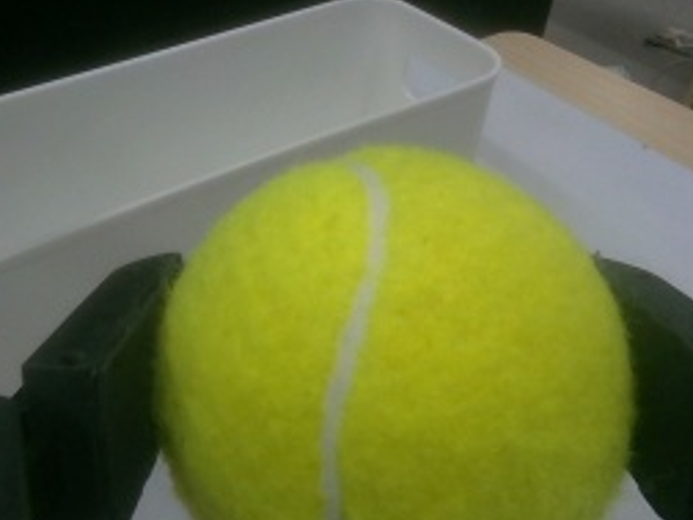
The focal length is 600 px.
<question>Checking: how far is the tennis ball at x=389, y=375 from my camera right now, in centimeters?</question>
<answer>Depth: 5.5 cm.</answer>
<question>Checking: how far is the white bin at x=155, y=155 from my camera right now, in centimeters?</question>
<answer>Depth: 26.6 cm.</answer>
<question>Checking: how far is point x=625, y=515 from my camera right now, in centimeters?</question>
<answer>Depth: 20.9 cm.</answer>
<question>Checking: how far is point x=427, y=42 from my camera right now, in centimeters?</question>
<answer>Depth: 27.7 cm.</answer>
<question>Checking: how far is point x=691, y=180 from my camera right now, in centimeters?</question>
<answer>Depth: 34.7 cm.</answer>
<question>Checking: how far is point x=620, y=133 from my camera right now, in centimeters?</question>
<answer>Depth: 38.1 cm.</answer>
